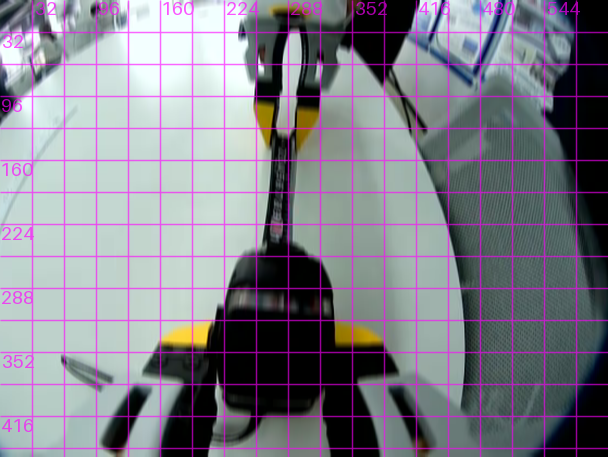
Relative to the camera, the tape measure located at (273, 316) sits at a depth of 74 millimeters.
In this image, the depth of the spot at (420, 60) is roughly 1586 millimeters.
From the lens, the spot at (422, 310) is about 175 millimeters away.
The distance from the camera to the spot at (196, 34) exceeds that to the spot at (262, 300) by 354 millimeters.
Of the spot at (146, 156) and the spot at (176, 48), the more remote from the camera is the spot at (176, 48).
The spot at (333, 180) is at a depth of 222 millimeters.
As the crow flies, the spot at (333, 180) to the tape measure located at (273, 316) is 171 millimeters.
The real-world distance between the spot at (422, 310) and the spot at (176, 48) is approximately 669 millimeters.
